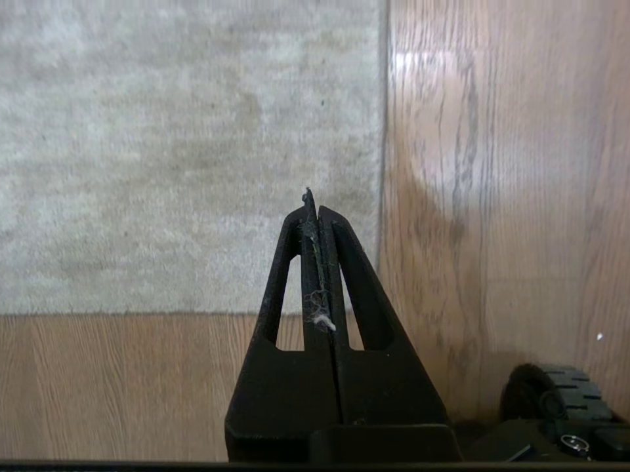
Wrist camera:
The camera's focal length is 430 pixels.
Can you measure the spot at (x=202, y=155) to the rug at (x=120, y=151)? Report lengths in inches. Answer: 4.2
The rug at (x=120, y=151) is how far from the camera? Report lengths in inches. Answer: 20.8
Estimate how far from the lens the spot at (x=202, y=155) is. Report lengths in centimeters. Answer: 53.5
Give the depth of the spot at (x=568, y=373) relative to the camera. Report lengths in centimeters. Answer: 52.9
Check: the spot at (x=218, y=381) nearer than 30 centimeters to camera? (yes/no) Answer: no
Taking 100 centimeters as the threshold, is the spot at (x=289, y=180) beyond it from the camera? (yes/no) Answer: no
